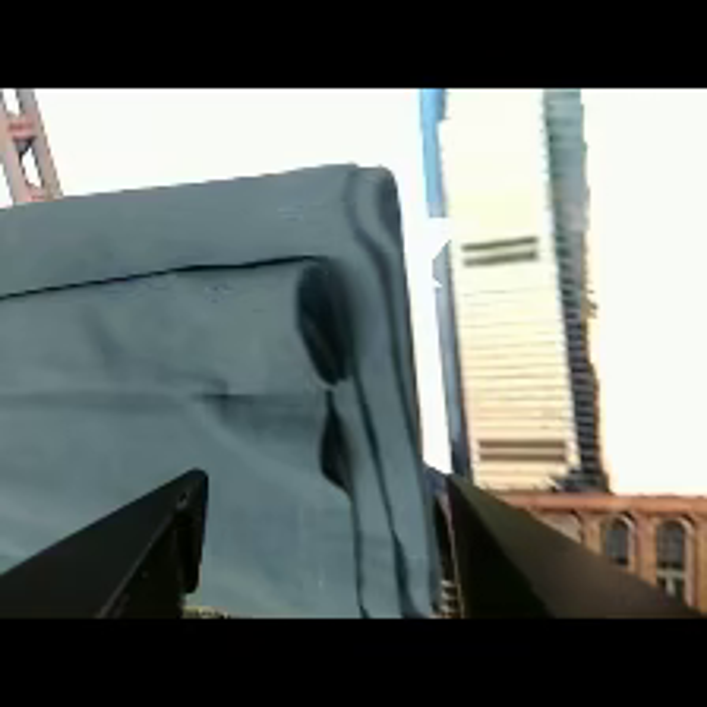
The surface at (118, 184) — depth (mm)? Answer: Looks like 248 mm.
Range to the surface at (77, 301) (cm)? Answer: 26.6 cm.
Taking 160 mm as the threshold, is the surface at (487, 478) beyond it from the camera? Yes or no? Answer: yes
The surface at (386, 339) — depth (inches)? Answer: It's roughly 9.0 in from the lens.
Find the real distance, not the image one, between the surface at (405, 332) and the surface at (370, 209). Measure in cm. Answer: Straight line: 3.9 cm.
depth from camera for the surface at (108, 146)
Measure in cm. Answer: Roughly 24.4 cm from the viewpoint.
